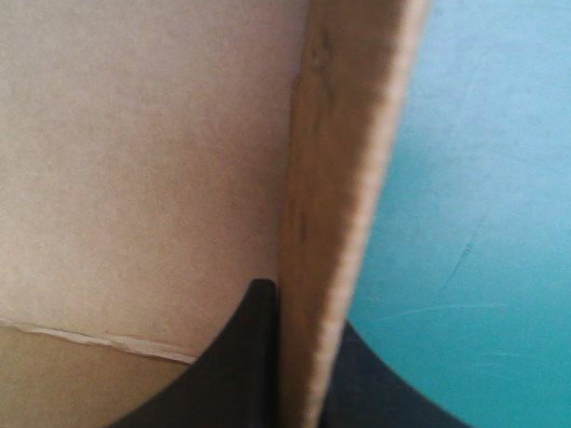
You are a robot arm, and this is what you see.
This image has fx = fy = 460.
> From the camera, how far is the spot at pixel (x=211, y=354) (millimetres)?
Approximately 83 mm
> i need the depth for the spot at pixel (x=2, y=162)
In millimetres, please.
Approximately 155 mm
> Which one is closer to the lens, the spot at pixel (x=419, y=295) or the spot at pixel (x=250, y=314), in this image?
The spot at pixel (x=250, y=314)
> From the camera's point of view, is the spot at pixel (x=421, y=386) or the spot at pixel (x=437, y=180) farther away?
The spot at pixel (x=421, y=386)
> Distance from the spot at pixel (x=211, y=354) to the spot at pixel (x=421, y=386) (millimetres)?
Approximately 126 mm
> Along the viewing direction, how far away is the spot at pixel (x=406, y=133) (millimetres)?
Approximately 149 mm
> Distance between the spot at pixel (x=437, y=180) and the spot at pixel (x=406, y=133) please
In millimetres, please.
Approximately 20 mm
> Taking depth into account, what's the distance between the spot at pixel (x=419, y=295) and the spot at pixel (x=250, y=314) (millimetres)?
Approximately 91 mm
